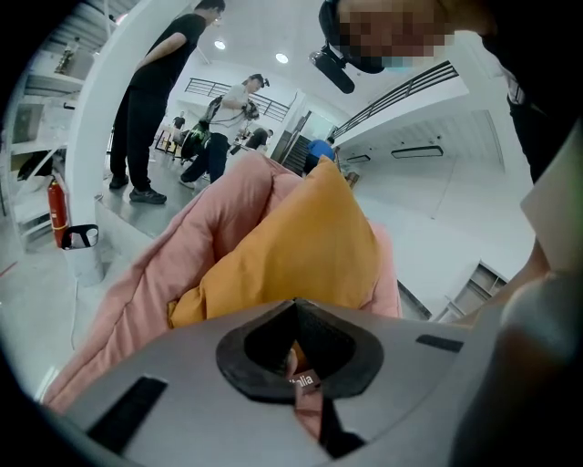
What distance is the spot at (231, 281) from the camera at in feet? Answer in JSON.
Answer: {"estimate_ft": 0.6}
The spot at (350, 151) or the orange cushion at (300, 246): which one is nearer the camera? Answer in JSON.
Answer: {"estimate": "orange cushion at (300, 246)"}
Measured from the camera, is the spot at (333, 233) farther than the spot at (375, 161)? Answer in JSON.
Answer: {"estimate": false}
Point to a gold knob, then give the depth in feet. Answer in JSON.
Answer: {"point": null, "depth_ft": null}
